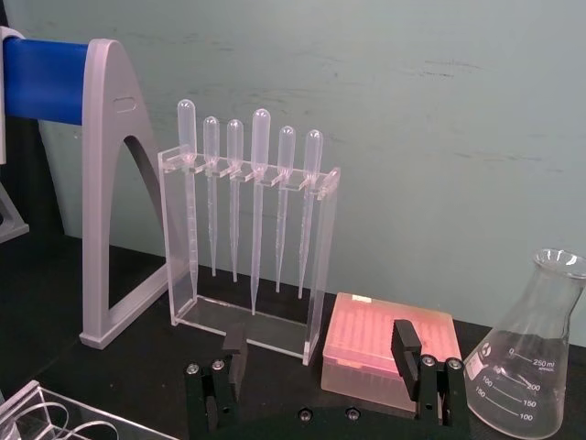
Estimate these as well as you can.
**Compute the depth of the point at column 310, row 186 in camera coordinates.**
293 mm

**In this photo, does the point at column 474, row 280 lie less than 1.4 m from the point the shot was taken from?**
yep

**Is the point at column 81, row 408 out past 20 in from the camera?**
nope

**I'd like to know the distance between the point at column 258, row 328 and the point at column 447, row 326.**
190 mm

